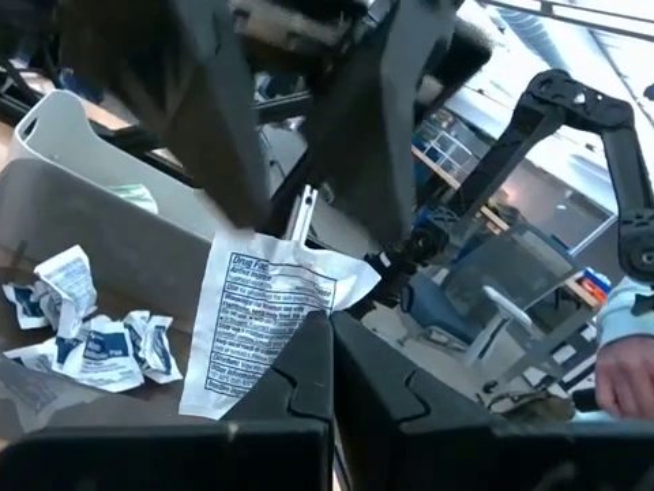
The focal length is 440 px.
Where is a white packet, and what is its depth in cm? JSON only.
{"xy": [64, 272], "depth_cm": 26.4}
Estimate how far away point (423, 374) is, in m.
0.072
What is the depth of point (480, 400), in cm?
320.3
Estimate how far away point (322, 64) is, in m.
0.158
